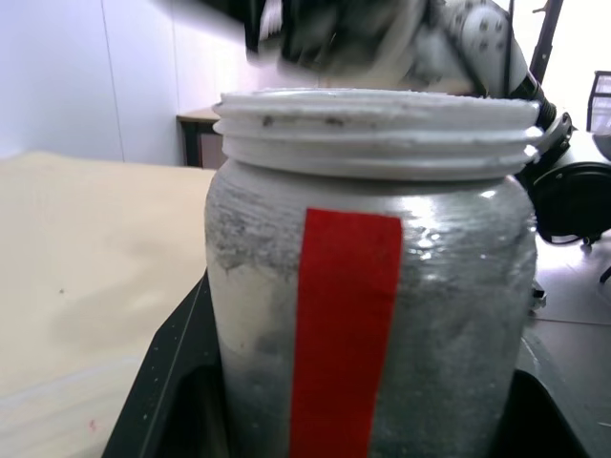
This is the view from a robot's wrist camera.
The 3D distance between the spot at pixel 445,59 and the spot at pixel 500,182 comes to 19.0 cm.
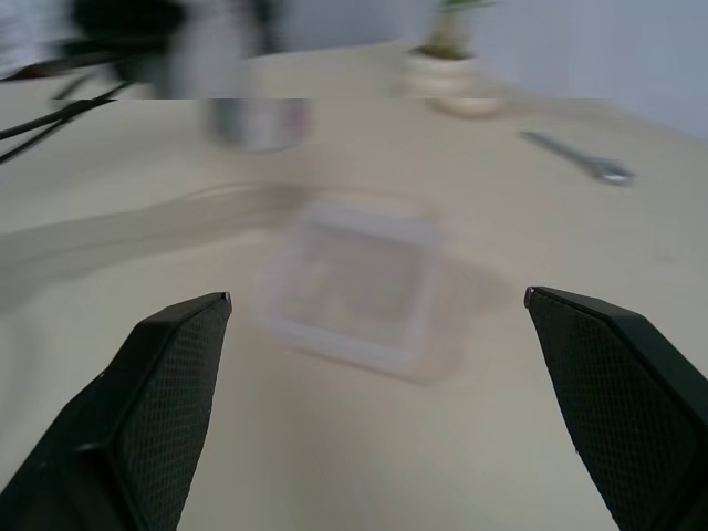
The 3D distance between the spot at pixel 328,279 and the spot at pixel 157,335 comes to 26.9 cm.
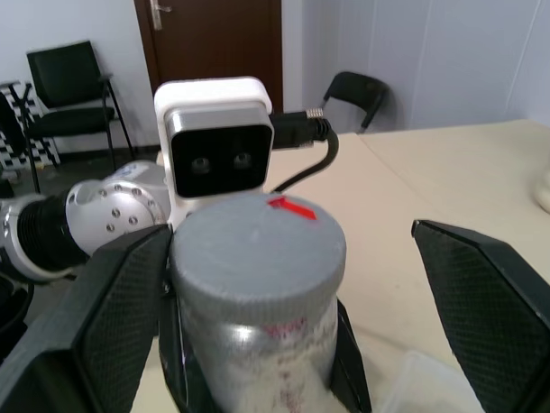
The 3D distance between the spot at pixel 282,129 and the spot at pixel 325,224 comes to 7.6 cm.
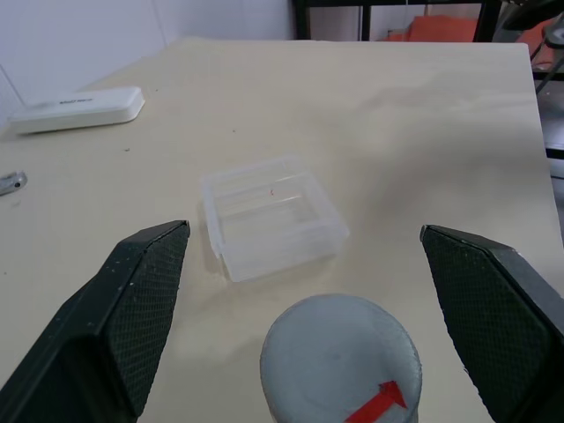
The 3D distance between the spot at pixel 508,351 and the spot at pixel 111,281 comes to 7.6 cm.
